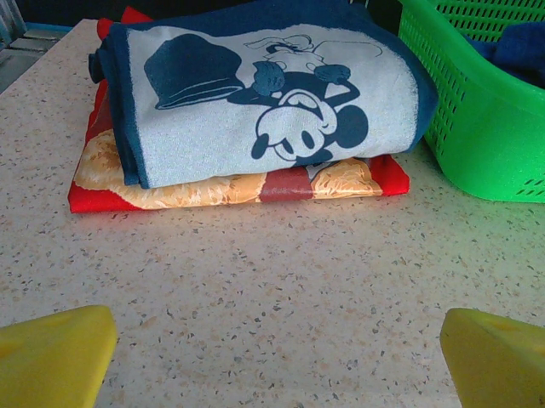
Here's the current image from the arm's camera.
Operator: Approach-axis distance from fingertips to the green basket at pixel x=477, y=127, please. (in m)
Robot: 0.143 metres
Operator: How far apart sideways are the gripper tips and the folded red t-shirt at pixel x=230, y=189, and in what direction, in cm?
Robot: Left by 3.0 centimetres
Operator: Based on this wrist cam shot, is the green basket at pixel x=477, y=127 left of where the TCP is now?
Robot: No
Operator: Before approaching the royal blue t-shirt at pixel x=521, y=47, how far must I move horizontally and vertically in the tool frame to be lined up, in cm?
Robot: Right by 20.8 centimetres / up by 6.5 centimetres
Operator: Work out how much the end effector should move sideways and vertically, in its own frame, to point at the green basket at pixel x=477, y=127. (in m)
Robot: Right by 0.126 metres / up by 0.021 metres
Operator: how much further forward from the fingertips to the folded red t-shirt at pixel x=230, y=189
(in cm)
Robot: 12.4 centimetres
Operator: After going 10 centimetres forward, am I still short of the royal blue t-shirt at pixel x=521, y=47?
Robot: Yes
